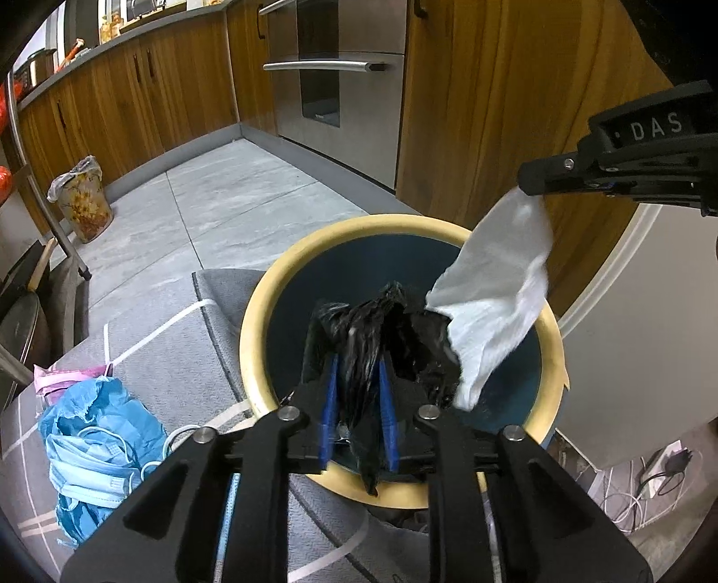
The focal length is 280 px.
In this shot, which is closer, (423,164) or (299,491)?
(299,491)

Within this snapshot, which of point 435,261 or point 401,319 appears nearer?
point 401,319

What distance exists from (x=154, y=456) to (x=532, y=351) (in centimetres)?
32.4

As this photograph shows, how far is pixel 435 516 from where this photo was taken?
0.043 metres

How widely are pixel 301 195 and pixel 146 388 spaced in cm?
72.0

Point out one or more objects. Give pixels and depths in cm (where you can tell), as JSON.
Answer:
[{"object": "oven", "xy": [341, 90], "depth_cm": 52.2}, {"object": "white tissue", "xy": [498, 287]}, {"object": "grey mat", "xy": [180, 341], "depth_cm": 21.6}, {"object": "floral lined bin", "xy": [83, 202]}, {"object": "crumpled black plastic bag", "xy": [395, 323], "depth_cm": 14.1}]

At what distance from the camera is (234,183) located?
0.872 meters

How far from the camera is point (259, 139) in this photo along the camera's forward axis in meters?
1.054

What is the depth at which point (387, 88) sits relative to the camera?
43.1cm

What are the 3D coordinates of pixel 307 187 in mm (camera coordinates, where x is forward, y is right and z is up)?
(826, -157, 340)

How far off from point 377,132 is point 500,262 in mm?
511

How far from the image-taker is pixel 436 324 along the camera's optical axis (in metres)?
0.151

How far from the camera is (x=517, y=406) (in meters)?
0.187

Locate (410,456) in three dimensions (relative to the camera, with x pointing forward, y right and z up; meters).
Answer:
(0.062, 0.014, -0.043)

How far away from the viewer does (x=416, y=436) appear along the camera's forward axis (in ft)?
0.227

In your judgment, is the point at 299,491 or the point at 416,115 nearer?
the point at 299,491

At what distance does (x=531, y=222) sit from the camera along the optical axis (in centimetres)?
12.6

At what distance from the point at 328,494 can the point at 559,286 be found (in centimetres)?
44.6
